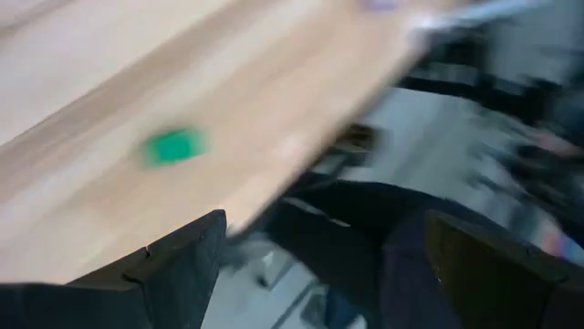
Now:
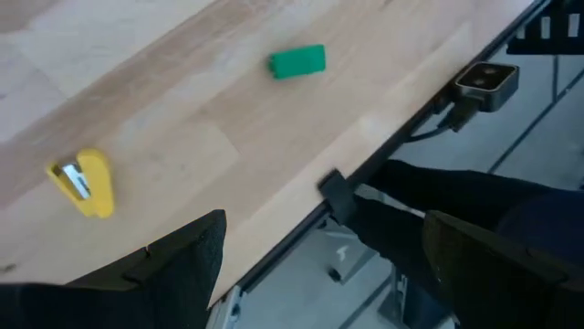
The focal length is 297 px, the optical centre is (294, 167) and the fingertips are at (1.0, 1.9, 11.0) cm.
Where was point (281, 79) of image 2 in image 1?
[158, 163]
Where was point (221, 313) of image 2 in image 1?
out of view
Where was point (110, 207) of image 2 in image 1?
out of view
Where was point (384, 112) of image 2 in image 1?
[271, 173]
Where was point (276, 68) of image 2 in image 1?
[153, 154]
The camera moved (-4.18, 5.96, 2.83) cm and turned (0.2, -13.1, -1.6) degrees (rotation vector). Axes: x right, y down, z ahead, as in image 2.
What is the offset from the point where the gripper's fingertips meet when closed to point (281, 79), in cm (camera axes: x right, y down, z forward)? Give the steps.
In image 1: (158, 163)
Lens distortion: small
Without the rotation = (158, 163) rotated by (-0.2, 13.1, 1.6) degrees = (234, 162)
Parallax in y = 162 - 79 = 83 px
Pixels from centre = 162 - 167 = -5 px
Depth = (focal length · move down - pixels from centre · move ahead) / parallax = (297 · 5.96 - (-5) · 2.83) / 83 = (1770.12 - (-14.15)) / 83 = 1784.27 / 83 = 21.5 cm
Right of the camera = (x - centre x) · depth / focal length = (281 - 294) · 21.5 / 297 = -0.9 cm
Down from the camera = (y - centre y) · depth / focal length = (79 - 167) · 21.5 / 297 = -6.4 cm
Offset = (right, down, depth) - fingertips = (-0.9, -6.4, 21.5) - (1.0, 1.9, 11.0) = (-1.9, -8.3, 10.5) cm
If I closed now, would that point be between the fingertips? no
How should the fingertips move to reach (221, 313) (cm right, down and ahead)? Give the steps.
In image 1: out of view, so can't triangulate
Depth ≈ 24.9 cm
Right of the camera ≈ -6.2 cm
Down from the camera ≈ 12.4 cm
Offset = (right, down, depth) - fingertips = (-6.2, 12.4, 24.9) - (1.0, 1.9, 11.0) = (-7.2, 10.5, 13.9) cm
If I closed now, would that point be between the fingertips? no
